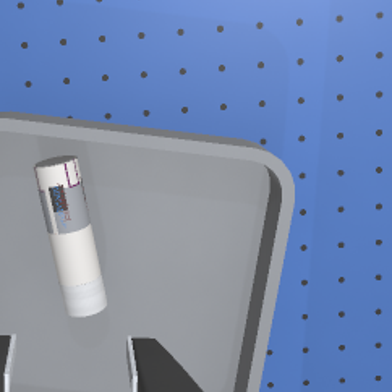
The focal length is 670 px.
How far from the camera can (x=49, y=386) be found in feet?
0.991

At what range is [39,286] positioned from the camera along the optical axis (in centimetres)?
29.0

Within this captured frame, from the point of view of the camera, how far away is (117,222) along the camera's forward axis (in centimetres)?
28.8

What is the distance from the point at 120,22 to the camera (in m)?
0.270

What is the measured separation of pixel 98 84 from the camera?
0.275 meters

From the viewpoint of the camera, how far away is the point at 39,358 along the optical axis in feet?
0.978

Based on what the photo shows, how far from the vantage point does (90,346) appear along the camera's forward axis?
30.0 centimetres

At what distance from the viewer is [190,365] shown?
0.309 m

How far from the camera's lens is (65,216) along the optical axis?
26.5cm
